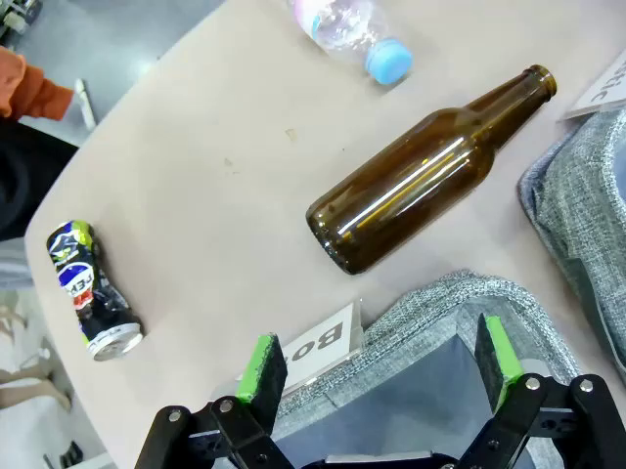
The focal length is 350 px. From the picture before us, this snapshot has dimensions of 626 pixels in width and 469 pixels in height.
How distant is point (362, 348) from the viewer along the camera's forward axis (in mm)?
175

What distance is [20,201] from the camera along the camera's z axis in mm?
521

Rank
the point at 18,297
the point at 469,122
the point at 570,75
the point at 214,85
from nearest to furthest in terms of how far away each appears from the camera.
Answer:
the point at 469,122
the point at 570,75
the point at 214,85
the point at 18,297

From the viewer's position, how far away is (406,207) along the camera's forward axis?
0.627ft

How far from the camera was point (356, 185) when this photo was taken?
7.83 inches

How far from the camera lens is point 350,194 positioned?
0.198m

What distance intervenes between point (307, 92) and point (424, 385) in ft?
0.772

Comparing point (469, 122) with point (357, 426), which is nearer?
point (469, 122)

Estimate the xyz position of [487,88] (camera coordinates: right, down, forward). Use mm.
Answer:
(133, -115, 230)

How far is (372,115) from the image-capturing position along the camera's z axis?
9.88 inches

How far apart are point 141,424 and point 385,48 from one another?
38.3 centimetres

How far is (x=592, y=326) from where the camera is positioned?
0.188 m

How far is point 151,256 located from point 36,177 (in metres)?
0.487

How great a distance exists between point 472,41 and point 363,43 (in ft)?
0.309

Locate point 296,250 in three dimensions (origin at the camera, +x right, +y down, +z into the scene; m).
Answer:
(-0.012, 0.008, 0.256)

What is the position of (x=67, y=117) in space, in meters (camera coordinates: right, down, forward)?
(-1.292, -0.644, 1.479)

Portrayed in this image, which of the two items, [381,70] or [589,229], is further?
[381,70]

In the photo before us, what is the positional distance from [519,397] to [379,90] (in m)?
0.235

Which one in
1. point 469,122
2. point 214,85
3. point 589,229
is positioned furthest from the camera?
point 214,85

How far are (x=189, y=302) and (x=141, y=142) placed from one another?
16.2 cm

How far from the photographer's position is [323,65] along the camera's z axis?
0.265 metres

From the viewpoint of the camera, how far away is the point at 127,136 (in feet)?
1.029
